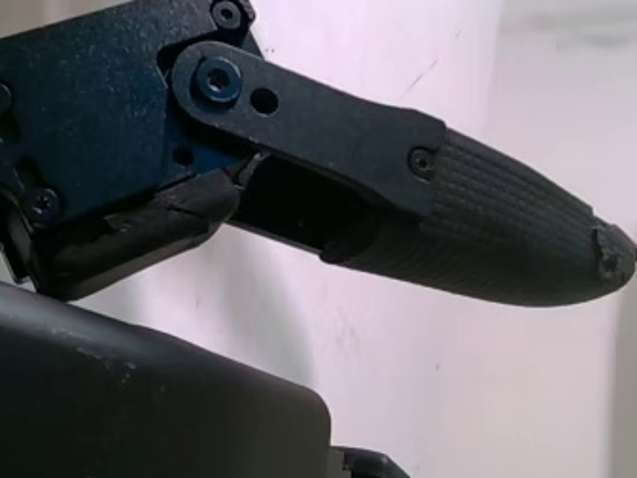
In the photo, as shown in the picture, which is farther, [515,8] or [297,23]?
[515,8]

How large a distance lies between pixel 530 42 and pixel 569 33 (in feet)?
0.135

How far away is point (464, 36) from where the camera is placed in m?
0.718

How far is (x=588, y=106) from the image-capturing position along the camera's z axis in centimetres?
74.2

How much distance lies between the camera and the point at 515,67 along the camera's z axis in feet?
2.649

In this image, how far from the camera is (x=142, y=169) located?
3.36 inches

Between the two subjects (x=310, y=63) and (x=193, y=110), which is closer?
(x=193, y=110)

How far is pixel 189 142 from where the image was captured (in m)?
0.089

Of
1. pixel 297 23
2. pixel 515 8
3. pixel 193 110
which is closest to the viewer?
pixel 193 110

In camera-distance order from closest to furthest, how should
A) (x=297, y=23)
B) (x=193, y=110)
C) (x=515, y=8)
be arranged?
(x=193, y=110)
(x=297, y=23)
(x=515, y=8)

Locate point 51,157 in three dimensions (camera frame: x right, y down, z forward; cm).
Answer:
(-3.0, -0.9, 8.0)

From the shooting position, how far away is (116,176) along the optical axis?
0.084 metres

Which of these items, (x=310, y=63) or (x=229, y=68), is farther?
(x=310, y=63)

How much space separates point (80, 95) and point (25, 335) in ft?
0.108

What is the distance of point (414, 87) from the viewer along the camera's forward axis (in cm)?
59.0

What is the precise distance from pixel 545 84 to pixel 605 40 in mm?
77

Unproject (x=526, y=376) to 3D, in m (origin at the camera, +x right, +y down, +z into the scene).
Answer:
(0.163, 0.108, 0.600)

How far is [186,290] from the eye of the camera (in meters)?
0.300

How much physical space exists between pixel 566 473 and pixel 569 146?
1.033 feet

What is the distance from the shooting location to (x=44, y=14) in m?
0.226

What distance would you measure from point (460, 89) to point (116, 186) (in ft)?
2.147

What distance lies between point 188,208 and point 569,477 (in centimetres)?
53.1

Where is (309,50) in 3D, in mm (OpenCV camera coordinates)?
(-6, -105, 410)
